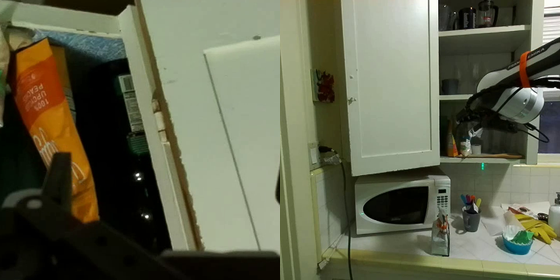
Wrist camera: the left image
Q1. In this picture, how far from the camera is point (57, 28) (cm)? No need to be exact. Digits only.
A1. 33

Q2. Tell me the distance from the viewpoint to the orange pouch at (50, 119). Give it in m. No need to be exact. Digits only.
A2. 0.33

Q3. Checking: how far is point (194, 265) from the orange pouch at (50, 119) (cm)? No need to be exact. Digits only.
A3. 26

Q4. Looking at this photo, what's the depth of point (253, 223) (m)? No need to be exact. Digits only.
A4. 0.31

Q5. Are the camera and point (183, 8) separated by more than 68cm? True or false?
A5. false

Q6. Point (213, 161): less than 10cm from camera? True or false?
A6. false

